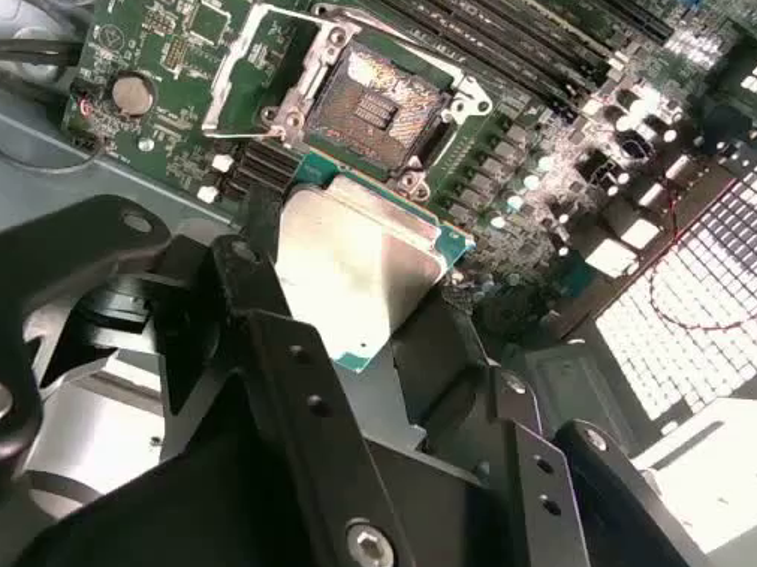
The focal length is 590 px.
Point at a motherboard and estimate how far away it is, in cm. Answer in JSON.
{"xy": [497, 84], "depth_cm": 29.5}
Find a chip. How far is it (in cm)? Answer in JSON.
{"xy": [374, 109], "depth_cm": 30.3}
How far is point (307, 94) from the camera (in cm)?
29.4
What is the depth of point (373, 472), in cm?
7.3
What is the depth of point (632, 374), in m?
0.295
